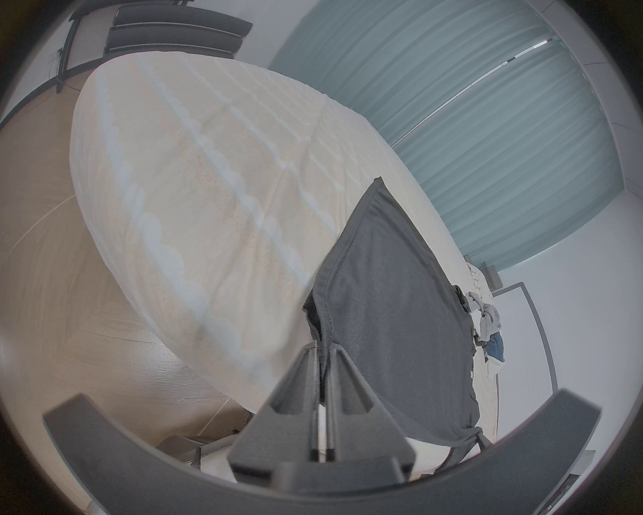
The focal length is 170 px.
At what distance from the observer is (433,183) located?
1.30 meters

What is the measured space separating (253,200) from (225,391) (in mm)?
153

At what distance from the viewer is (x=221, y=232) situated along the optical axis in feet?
0.36

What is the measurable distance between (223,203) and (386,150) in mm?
898

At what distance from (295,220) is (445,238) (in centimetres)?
95.2

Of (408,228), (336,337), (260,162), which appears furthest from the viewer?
(408,228)

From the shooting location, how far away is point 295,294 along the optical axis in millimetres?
129

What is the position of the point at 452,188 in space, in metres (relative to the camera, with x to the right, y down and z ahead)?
(1.175, -0.603, 1.229)

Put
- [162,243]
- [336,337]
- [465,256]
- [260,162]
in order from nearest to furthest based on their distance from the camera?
1. [162,243]
2. [336,337]
3. [260,162]
4. [465,256]

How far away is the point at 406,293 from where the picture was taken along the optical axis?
8.94 inches

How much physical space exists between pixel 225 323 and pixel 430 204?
1.20 m

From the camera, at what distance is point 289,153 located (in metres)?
0.20

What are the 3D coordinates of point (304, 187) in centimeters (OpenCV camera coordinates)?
(-1.7, -8.1, 19.3)

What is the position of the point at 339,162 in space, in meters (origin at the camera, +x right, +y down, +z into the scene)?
(0.036, -0.172, 0.291)

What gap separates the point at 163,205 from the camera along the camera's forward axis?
0.09 m

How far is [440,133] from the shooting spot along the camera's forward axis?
1.03m

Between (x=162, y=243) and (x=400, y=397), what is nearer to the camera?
(x=162, y=243)

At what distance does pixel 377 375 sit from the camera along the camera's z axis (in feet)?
0.44

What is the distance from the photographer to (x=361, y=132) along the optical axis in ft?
1.92

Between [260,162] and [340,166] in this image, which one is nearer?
[260,162]

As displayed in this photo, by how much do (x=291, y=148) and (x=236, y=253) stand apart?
0.17 m

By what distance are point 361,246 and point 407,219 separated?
0.748ft

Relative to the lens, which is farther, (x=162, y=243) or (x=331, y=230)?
(x=331, y=230)
